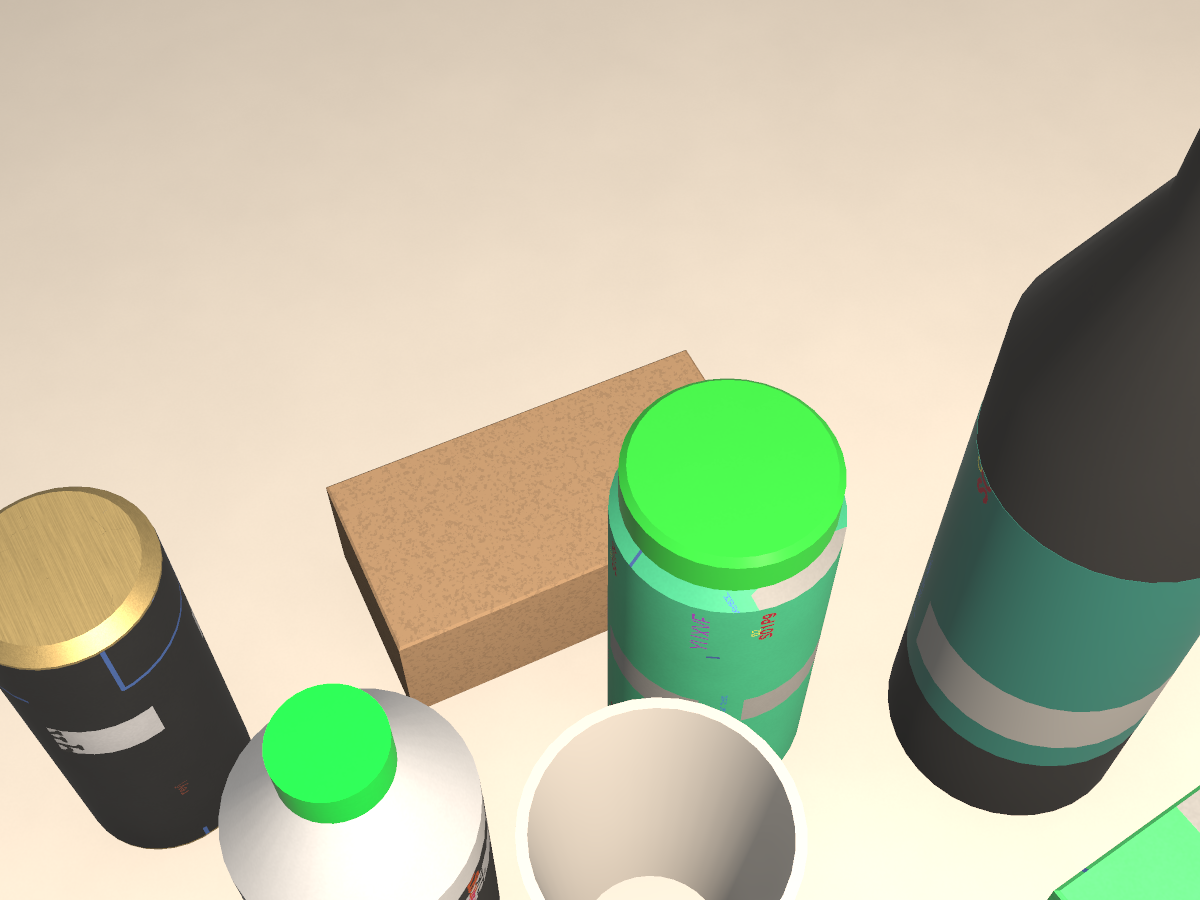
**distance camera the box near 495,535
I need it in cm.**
It's 49.9 centimetres away.

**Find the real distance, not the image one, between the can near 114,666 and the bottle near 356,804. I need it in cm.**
Just about 7.7 centimetres.

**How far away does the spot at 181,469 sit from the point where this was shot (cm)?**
Roughly 56.9 centimetres from the viewpoint.

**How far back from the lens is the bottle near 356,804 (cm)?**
Roughly 36.1 centimetres.

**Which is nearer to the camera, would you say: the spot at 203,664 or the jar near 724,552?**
The jar near 724,552, I think.

